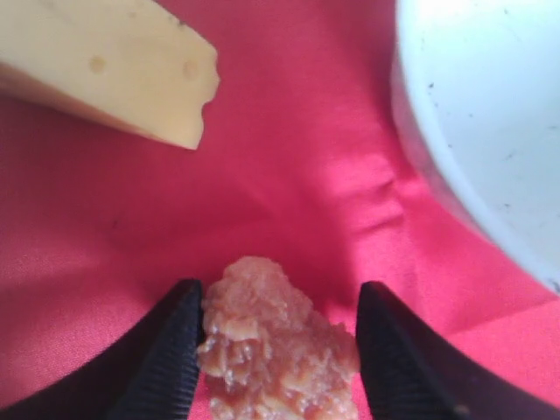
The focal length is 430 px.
> In this picture, how far from the camera is the surface at 122,361?
A) 0.08 m
B) 0.04 m
A)
> Tell me how far into the scene the surface at 54,143 sits, measured from the camera.
A) 0.12 m
B) 0.33 m
C) 0.20 m
A)
> Depth reading at the surface at 262,367?
A) 0.07 m
B) 0.10 m
B)
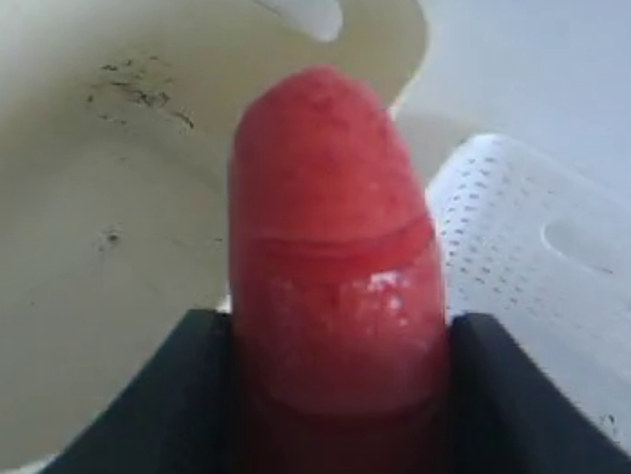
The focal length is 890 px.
> In this picture, how far from the camera is the surface at 96,40?
A) 0.21 m
B) 0.42 m
C) 0.15 m
D) 0.30 m
B)
> Tell me how far into the scene the surface at 163,272 sits, measured from the camera.
A) 0.19 m
B) 0.09 m
C) 0.40 m
C)
> Depth reading at the surface at 160,2?
A) 0.41 m
B) 0.68 m
A)
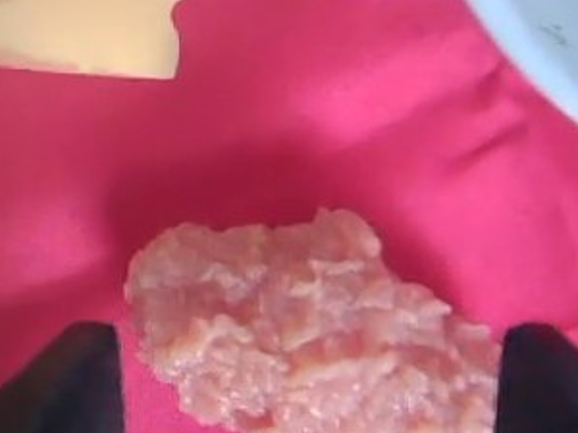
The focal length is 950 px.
> In this picture, how far from the camera is the surface at 343,33?
A) 0.10 m
B) 0.18 m
B)
> Tell me how far into the scene the surface at 149,333 sits, measured from the camera.
A) 0.09 m
B) 0.16 m
B)
> Depth reading at the surface at 530,133?
A) 0.18 m
B) 0.04 m
C) 0.08 m
D) 0.39 m
A)
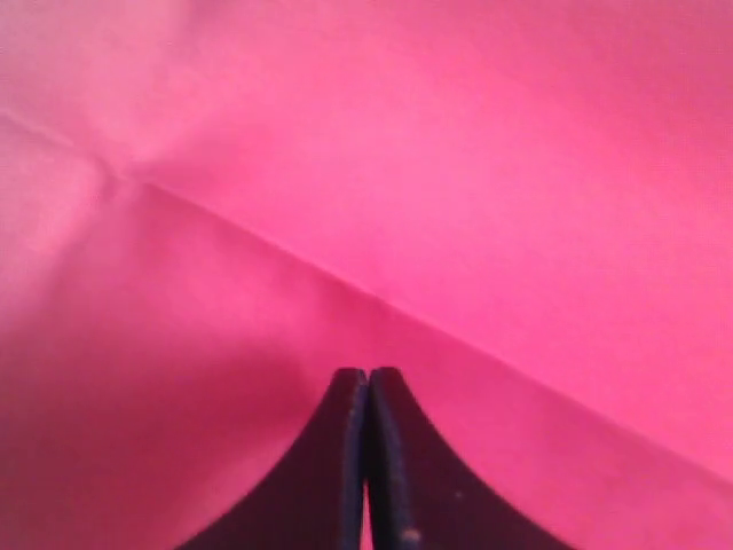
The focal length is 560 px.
> In this picture, how far from the camera is the surface at 326,125?
A) 0.06 m
B) 0.09 m
C) 0.22 m
D) 0.14 m
D)
> Tell me how far into the scene the surface at 49,400 sits, measured from the camera.
A) 0.41 m
B) 0.23 m
C) 0.13 m
C)
> Depth reading at the surface at 170,117?
A) 0.31 m
B) 0.14 m
B)
